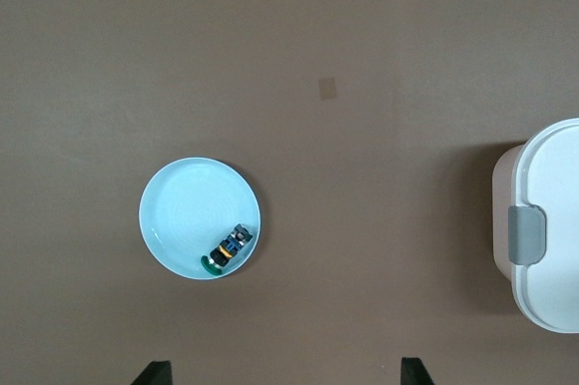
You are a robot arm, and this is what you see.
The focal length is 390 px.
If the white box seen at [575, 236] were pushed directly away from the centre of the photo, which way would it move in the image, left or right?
right
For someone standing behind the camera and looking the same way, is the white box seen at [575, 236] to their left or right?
right
